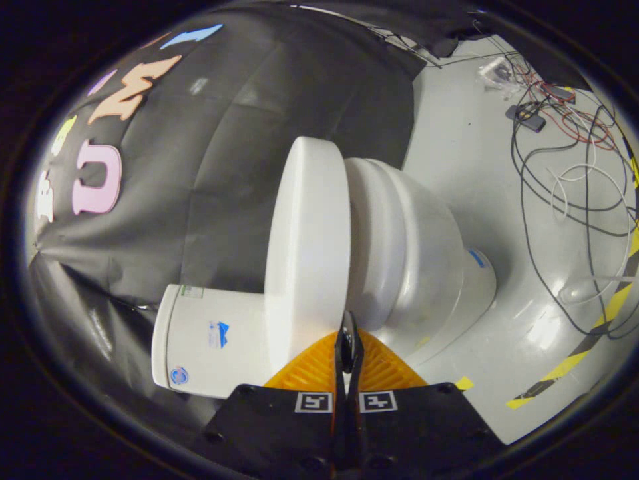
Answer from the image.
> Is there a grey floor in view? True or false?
True.
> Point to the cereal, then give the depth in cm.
I'd need a view that shows the cereal, and this one doesn't.
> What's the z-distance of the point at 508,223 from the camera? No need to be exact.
Around 35 cm.
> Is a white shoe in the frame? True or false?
False.
